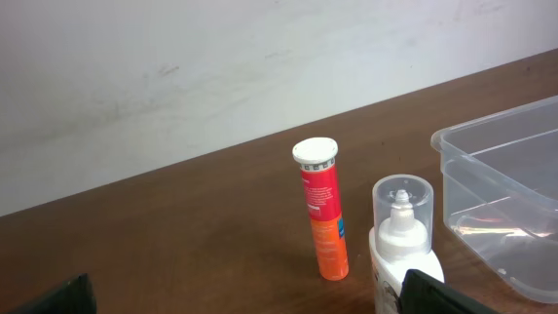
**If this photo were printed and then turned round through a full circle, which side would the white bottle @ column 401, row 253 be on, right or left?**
right

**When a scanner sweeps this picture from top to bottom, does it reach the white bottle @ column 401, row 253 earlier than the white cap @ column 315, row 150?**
no

